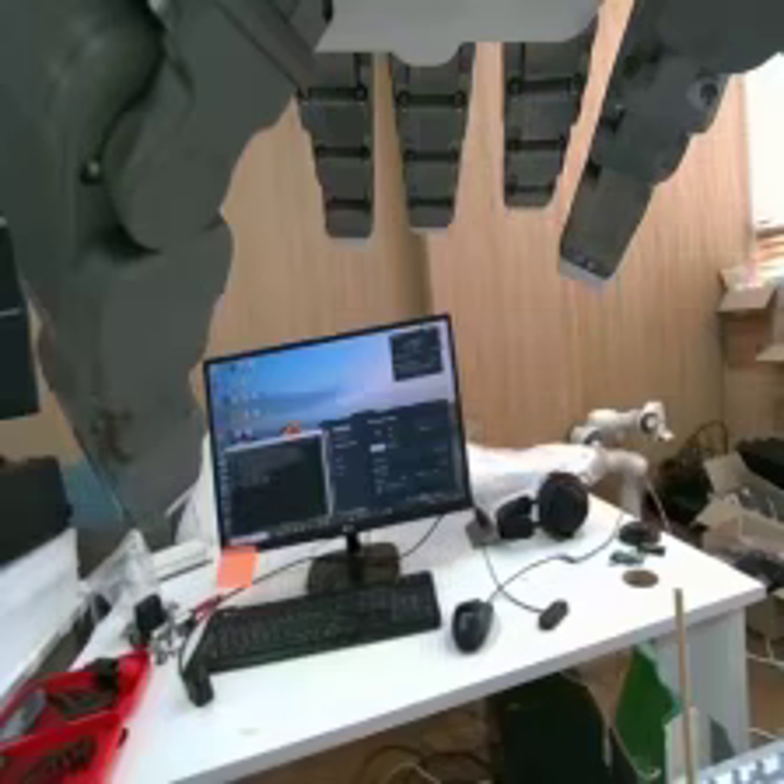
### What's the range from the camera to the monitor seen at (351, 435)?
103.2 cm.

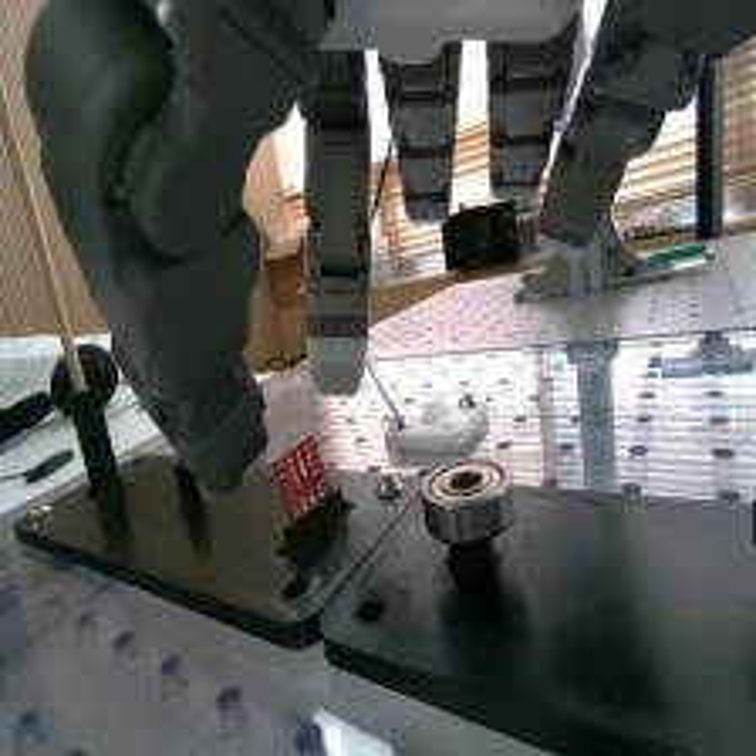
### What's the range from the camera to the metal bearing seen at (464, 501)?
11.1 cm.

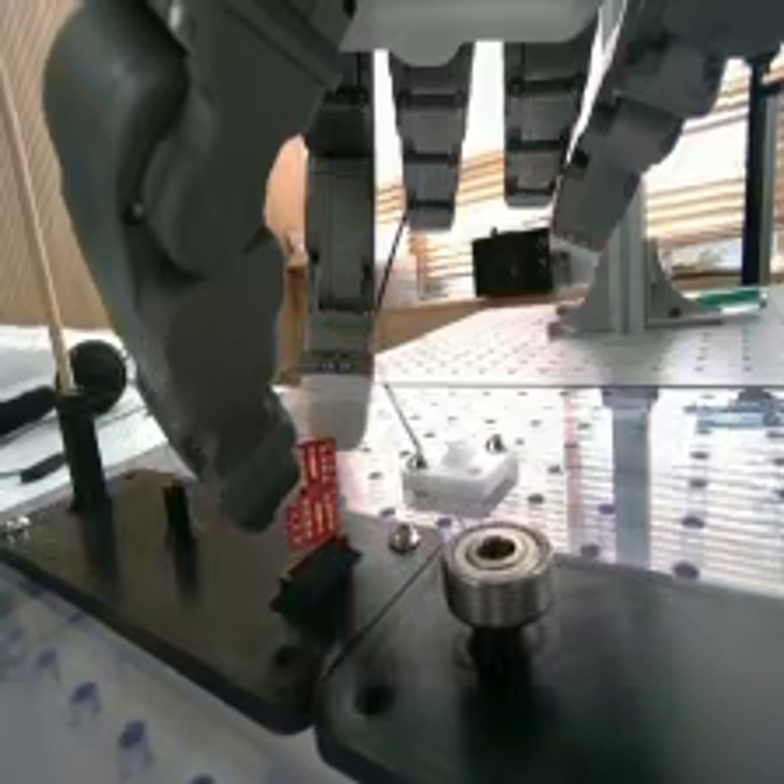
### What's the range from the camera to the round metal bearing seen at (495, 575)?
9.5 cm.

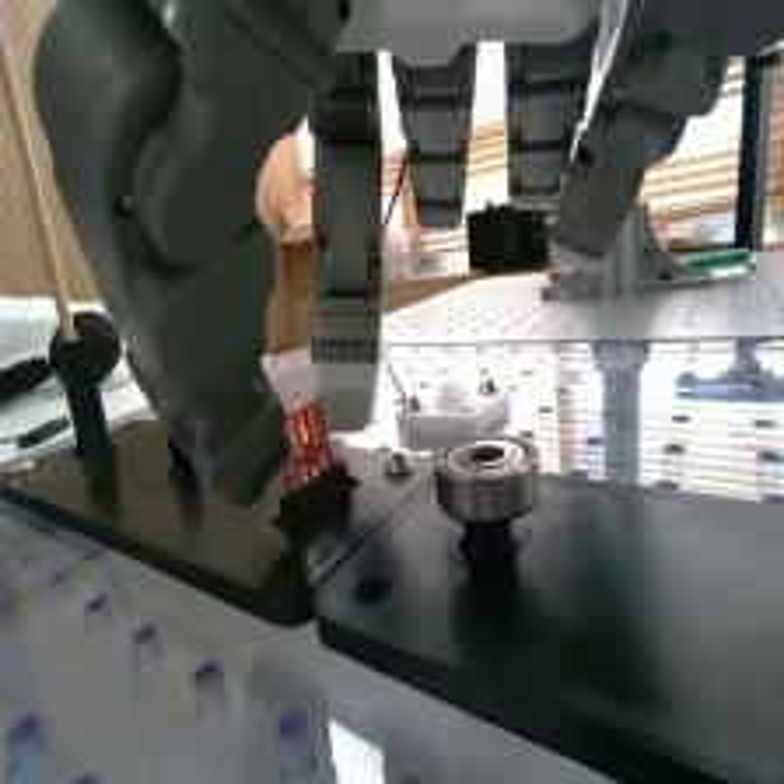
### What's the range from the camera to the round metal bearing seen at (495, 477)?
10.0 cm.

